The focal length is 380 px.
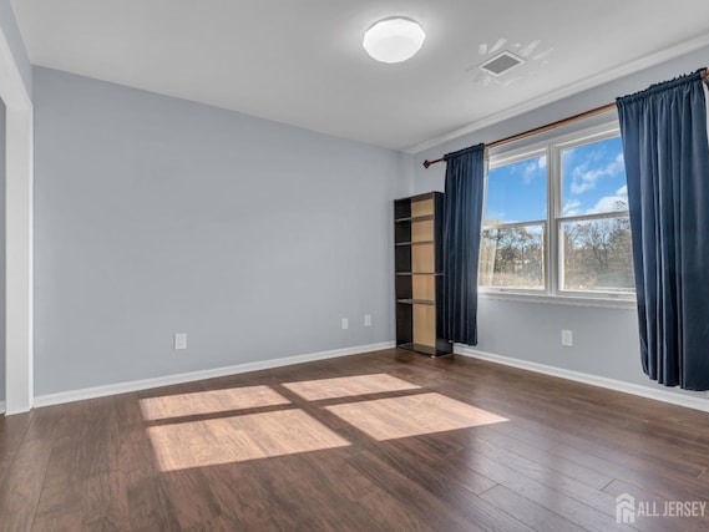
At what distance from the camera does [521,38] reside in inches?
96.7

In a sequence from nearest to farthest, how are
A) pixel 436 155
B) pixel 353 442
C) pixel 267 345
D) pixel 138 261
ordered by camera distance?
pixel 353 442 → pixel 138 261 → pixel 267 345 → pixel 436 155

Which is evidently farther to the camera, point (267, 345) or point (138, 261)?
point (267, 345)

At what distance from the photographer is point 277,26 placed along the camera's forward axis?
7.56 feet

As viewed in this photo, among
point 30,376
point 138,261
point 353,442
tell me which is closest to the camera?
point 353,442

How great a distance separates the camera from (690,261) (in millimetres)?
2442

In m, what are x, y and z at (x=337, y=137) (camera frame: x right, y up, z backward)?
(-0.20, 1.43, -4.22)

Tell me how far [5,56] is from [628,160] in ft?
12.9

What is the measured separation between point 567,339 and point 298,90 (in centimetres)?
309

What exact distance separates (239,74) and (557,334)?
3376 mm

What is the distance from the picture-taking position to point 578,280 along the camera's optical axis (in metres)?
3.23

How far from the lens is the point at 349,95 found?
3.22 meters

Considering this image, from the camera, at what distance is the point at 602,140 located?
10.1 ft

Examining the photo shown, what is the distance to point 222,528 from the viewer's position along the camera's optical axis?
1.41 metres

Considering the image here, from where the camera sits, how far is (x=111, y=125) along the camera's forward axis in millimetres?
2934

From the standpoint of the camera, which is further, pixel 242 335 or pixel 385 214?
pixel 385 214

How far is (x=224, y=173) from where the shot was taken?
3.45 m

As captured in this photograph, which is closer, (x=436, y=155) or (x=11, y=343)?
(x=11, y=343)

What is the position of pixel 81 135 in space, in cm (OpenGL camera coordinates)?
(-206, 99, -282)

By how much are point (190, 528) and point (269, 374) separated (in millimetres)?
2034

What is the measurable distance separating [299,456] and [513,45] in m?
2.86

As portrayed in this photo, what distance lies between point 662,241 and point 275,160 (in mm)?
3207

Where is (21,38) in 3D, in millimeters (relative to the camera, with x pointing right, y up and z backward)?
(-2090, 1432, -2343)
